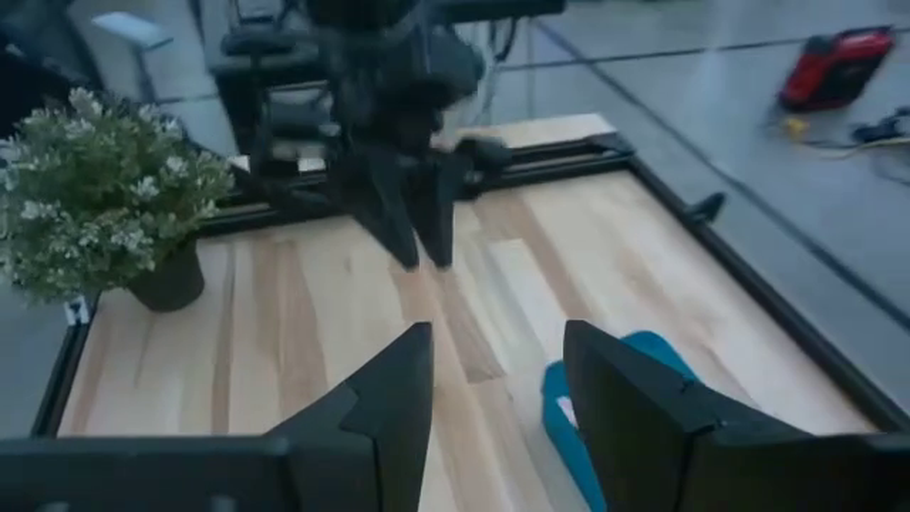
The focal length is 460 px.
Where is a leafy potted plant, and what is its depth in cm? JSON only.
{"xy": [111, 189], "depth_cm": 37.4}
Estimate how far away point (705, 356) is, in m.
0.48
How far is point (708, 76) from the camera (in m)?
3.21
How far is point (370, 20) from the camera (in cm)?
30.1
